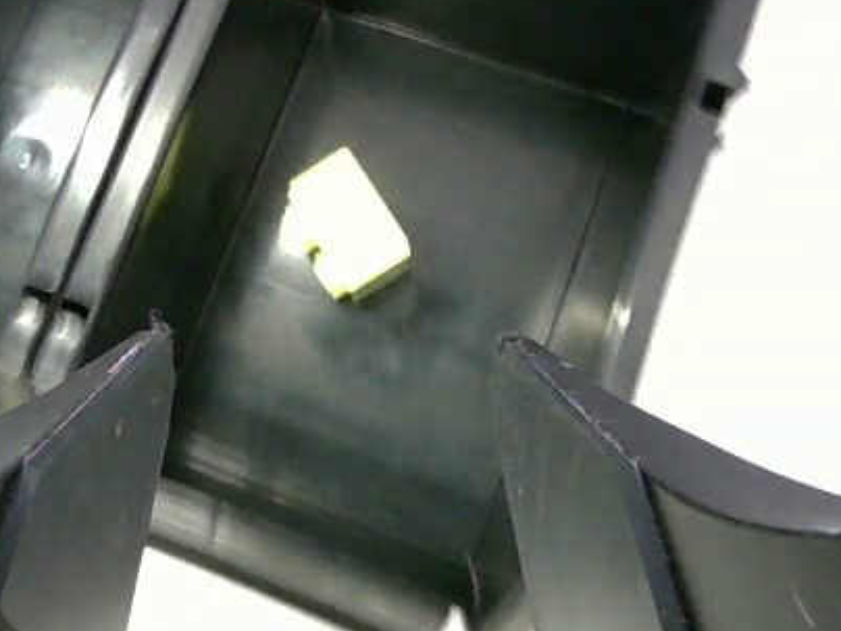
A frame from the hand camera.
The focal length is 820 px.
What forward distance along the tool axis separates the fingertips from the yellow brick at column 346, row 228?
(1) 0.13 meters
(2) 0.06 meters
(2) 0.06 meters
